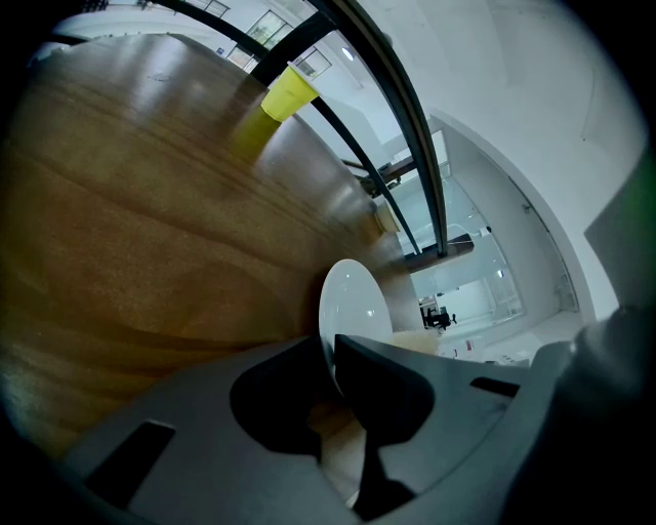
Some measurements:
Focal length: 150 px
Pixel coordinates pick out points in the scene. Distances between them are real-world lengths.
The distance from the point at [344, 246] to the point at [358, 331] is 10.7 cm.
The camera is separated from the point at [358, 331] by 15.0 cm.
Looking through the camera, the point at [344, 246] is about 20.5 cm away.
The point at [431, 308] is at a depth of 347.8 cm.
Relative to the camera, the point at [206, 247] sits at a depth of 7.2 cm.
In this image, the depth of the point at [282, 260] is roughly 11.3 cm.
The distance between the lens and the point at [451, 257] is 123.2 cm.
